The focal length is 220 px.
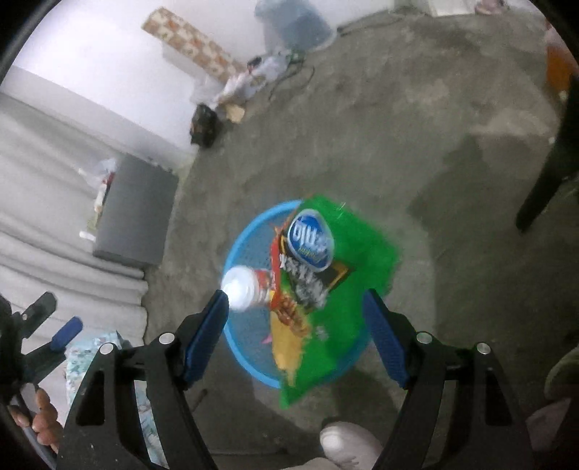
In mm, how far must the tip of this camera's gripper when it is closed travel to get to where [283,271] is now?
125

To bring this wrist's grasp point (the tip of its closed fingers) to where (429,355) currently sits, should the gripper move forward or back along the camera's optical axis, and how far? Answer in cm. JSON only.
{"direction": "back", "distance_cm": 6.9}

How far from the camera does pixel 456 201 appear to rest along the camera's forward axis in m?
0.347

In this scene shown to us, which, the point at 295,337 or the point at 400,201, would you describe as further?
the point at 400,201

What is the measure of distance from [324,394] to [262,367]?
228 mm

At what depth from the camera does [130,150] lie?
1033 millimetres

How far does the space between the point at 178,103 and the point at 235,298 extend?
135.8 centimetres

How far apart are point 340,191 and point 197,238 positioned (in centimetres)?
62.4

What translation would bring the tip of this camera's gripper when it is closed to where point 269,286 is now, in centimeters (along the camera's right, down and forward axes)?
(-3.6, 2.9, 17.8)

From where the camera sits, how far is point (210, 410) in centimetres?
56.9

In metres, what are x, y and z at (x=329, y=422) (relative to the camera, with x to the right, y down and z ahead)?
(0.076, 0.399, 0.361)

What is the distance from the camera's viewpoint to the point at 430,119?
16.13 inches

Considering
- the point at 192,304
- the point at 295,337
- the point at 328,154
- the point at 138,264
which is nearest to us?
the point at 295,337

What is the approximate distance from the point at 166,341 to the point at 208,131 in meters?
1.133

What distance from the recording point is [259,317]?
361 mm

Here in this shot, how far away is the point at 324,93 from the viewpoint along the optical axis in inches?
25.82

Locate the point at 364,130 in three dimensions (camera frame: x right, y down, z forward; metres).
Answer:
(0.185, -0.288, 0.518)

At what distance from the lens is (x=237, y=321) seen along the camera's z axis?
13.26 inches

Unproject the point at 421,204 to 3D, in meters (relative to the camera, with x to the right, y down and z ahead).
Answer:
(0.254, -0.071, 0.389)

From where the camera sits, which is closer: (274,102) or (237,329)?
(237,329)

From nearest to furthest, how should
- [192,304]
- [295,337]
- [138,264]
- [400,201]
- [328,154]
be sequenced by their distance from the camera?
[295,337] → [400,201] → [328,154] → [192,304] → [138,264]

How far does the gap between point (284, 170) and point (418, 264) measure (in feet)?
1.513

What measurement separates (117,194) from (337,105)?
1079 millimetres

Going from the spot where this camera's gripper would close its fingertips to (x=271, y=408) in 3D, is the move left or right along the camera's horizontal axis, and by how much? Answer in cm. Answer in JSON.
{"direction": "left", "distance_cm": 5.9}

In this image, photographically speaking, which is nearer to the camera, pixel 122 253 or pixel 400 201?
pixel 400 201

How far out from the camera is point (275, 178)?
665 mm

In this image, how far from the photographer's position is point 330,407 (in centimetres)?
37.5
